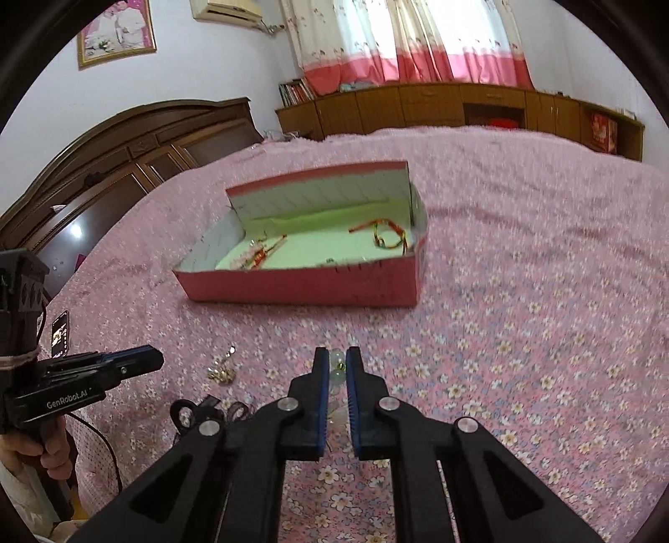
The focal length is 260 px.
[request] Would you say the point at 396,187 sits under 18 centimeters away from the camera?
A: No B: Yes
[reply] A
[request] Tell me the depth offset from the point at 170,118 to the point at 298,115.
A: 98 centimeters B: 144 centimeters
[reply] A
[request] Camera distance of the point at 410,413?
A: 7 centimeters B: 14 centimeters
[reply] A
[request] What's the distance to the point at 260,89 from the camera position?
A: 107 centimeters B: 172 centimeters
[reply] B
